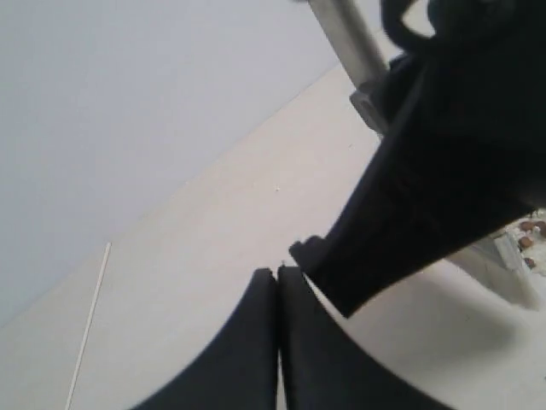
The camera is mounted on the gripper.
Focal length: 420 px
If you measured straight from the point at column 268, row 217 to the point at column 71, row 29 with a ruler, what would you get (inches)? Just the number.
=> 14.1
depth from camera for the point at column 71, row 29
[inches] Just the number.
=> 21.7
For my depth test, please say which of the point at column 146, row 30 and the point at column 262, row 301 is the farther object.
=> point at column 146, row 30
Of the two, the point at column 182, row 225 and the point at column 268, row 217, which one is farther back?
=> point at column 182, row 225
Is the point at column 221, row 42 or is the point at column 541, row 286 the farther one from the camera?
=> point at column 221, row 42
